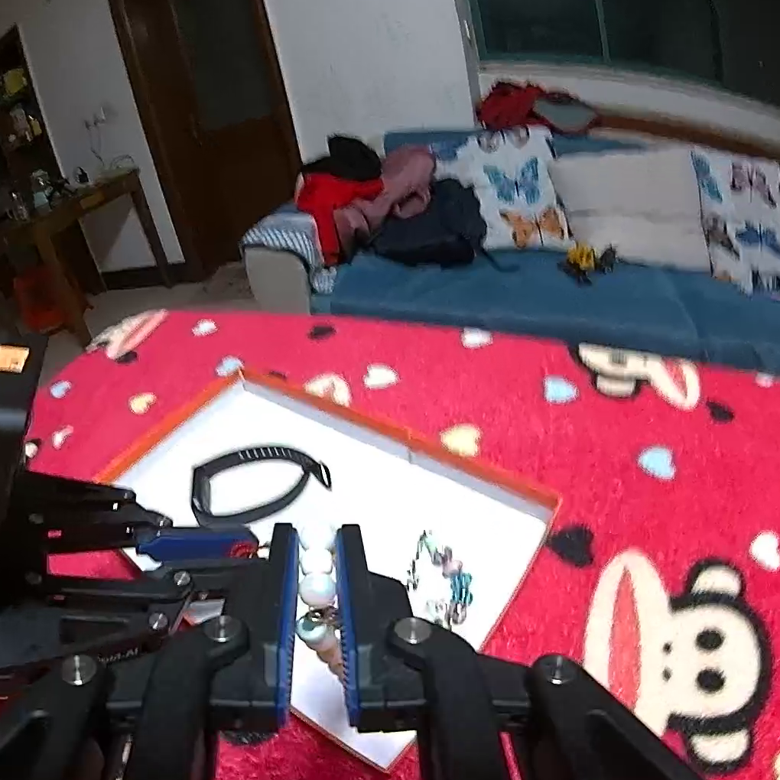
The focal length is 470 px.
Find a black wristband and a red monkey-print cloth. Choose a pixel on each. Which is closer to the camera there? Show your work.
Black wristband: at (201, 482), depth ≈ 33.5 cm
Red monkey-print cloth: at (706, 568), depth ≈ 21.5 cm
Depths: 21.5 < 33.5
Closer: red monkey-print cloth
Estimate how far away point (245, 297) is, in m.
2.302
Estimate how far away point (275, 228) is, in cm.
133.8
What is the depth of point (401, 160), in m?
1.429
